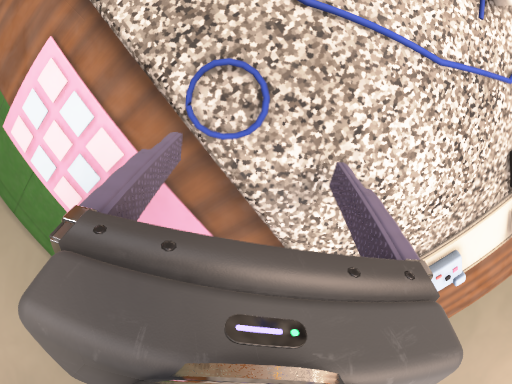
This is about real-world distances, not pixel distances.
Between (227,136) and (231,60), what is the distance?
6.5 centimetres

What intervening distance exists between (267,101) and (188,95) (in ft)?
0.214

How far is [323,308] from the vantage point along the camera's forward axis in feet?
0.198

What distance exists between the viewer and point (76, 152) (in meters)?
0.271

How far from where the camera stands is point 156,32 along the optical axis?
0.173m

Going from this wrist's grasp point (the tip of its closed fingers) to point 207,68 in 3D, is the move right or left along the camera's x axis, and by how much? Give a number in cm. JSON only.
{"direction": "left", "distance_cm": 4.0}

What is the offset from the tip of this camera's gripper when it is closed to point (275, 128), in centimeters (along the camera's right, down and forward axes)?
(1.5, -2.8, 0.8)

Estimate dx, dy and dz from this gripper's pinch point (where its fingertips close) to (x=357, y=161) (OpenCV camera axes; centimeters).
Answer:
(9.4, -0.2, 2.0)

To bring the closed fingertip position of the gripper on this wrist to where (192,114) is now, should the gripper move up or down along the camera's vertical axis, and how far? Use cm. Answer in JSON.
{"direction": "up", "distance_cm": 3.8}

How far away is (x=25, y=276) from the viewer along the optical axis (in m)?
1.136

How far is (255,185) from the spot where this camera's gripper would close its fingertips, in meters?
0.040

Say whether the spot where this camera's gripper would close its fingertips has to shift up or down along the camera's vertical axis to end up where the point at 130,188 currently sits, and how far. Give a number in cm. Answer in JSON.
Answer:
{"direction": "down", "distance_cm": 2.5}

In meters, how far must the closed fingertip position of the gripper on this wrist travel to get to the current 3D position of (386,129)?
0.123

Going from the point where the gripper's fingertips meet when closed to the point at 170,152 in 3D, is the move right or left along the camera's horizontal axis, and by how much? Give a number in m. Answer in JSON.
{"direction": "left", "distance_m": 0.063}

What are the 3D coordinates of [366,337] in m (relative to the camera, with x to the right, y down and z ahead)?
(0.028, 0.037, 0.053)

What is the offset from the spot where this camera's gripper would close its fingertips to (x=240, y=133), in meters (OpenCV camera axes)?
(-0.015, -0.023, 0.004)

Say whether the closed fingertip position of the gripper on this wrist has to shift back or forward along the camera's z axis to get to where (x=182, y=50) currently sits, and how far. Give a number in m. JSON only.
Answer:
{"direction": "back", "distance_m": 0.025}

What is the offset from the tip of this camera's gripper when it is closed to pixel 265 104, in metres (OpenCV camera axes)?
(0.005, -0.043, -0.011)

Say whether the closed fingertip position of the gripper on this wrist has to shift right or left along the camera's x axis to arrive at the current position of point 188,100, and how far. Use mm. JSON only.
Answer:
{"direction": "left", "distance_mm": 58}

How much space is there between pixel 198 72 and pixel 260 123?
0.066 metres
